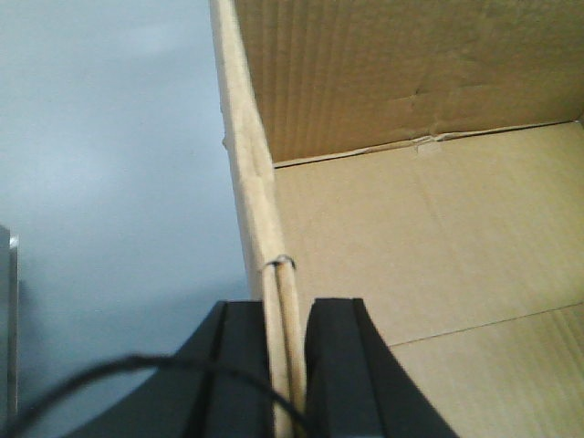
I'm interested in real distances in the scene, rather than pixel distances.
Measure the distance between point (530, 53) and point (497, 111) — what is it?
0.054 metres

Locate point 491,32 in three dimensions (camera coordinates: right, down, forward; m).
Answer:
(0.131, -0.104, 0.283)

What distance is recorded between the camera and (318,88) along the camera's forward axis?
29.2 centimetres

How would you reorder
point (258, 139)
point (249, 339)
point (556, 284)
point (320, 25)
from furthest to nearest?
point (556, 284)
point (320, 25)
point (258, 139)
point (249, 339)

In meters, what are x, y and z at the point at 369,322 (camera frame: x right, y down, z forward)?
(0.019, 0.026, 0.096)

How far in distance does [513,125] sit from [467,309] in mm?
166

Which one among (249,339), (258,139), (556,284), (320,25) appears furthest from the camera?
(556,284)

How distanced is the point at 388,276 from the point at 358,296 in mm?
26

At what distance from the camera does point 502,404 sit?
27.2 centimetres

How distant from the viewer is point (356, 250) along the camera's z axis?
1.033ft

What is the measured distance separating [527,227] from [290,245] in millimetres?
175

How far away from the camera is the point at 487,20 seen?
0.274 m

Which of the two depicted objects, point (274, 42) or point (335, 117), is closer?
point (274, 42)

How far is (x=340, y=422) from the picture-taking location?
6.7 centimetres

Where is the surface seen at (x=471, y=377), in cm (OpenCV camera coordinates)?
(11.6, 10.8, 27.7)

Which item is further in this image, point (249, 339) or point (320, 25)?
point (320, 25)

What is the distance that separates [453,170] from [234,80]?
0.875 feet

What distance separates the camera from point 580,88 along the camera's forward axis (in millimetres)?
348

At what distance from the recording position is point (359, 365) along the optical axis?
8.1 cm

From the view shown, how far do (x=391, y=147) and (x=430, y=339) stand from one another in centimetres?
14.7

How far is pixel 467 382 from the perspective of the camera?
0.276 m

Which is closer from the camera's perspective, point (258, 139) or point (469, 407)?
point (258, 139)

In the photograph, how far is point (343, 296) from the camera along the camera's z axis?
29.9 cm
